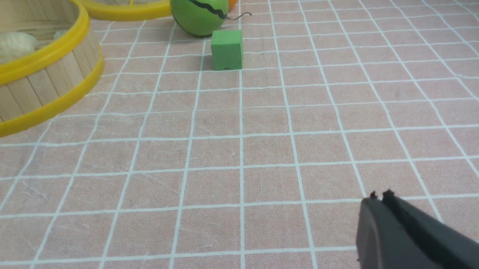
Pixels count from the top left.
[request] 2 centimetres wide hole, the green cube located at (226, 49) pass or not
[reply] no
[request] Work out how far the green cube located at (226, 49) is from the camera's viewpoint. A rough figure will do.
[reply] It's roughly 0.39 metres from the lens.
